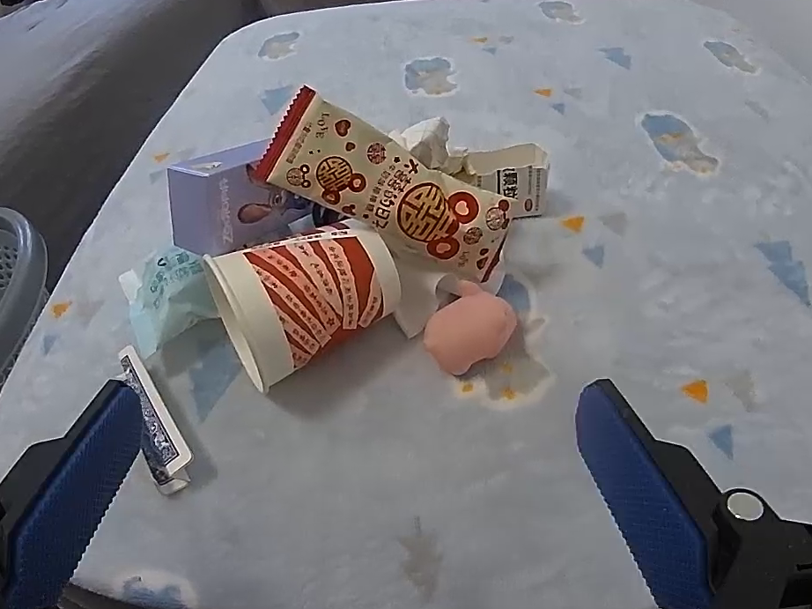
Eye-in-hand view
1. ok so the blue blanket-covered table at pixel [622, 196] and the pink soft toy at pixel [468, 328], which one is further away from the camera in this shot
blue blanket-covered table
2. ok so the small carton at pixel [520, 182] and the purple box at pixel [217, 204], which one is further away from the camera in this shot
small carton
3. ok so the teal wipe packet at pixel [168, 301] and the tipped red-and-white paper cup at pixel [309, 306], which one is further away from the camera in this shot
teal wipe packet
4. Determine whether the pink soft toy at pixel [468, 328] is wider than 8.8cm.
no
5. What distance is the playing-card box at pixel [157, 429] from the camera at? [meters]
0.242
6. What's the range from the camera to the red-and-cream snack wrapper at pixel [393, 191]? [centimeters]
25.3
